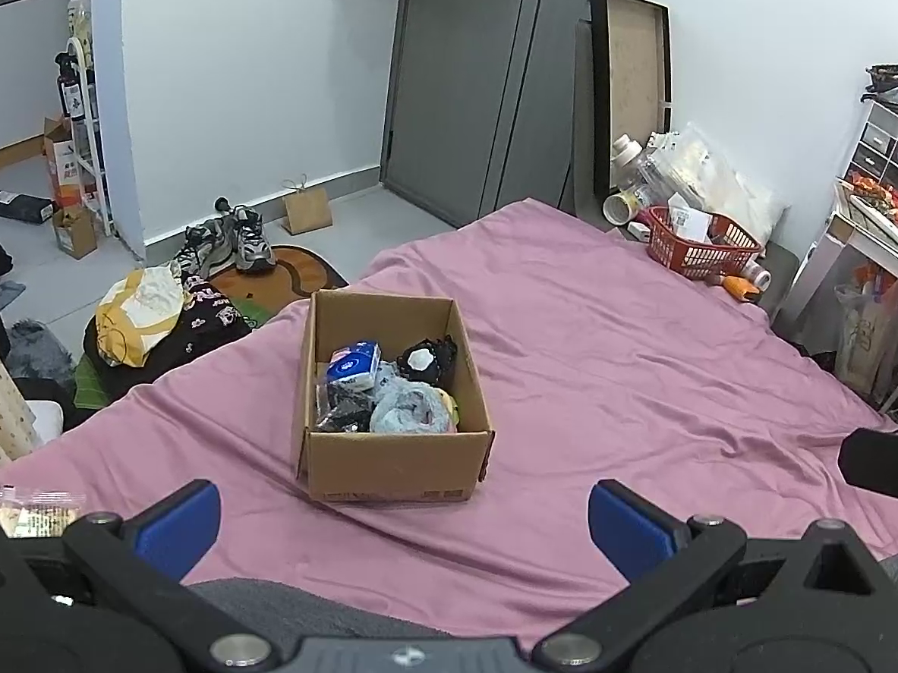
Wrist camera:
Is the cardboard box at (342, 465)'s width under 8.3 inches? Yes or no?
Yes

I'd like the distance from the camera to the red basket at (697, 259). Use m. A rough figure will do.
Estimated at 0.85 metres.

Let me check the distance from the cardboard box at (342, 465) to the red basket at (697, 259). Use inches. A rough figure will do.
About 28 inches apart.

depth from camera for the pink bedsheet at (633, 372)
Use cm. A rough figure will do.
Estimated at 65 centimetres.

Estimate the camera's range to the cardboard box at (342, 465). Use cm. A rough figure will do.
About 45 centimetres.

